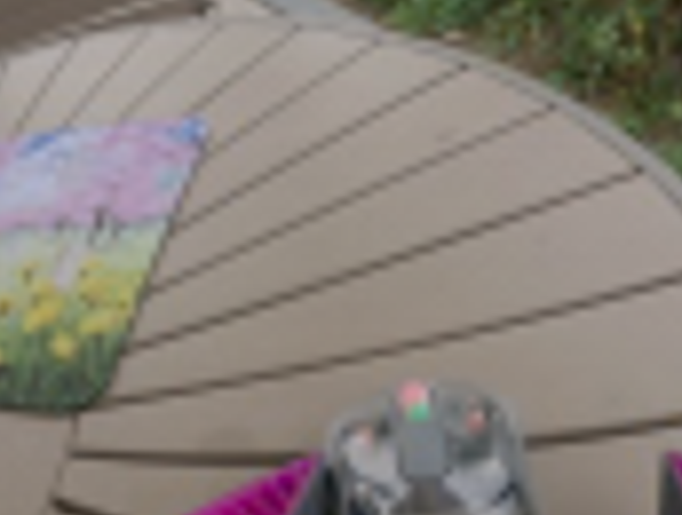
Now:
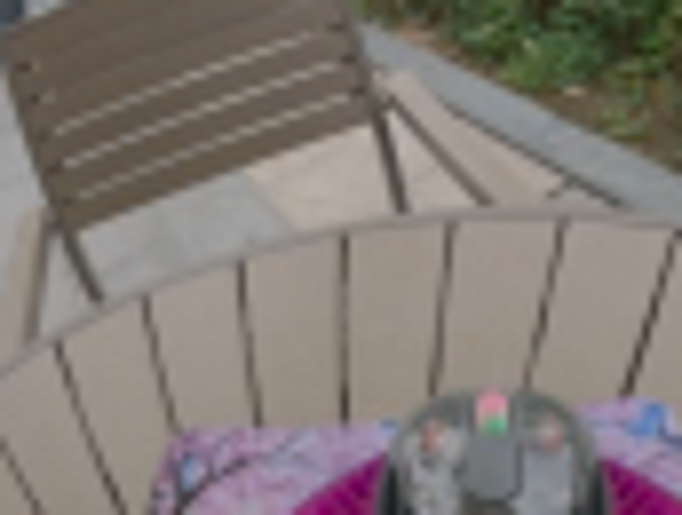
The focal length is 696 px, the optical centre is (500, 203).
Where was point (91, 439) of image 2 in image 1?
out of view
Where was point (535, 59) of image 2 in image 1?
[418, 4]
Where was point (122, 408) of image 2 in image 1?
out of view
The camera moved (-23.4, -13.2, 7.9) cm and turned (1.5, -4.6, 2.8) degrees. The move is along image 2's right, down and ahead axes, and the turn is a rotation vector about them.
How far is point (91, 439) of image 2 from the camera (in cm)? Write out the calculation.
Match in image 1: out of view, so can't triangulate
Depth by eye ≈ 34.1 cm
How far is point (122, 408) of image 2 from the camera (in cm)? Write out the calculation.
Match in image 1: out of view, so can't triangulate
Depth by eye ≈ 36.1 cm
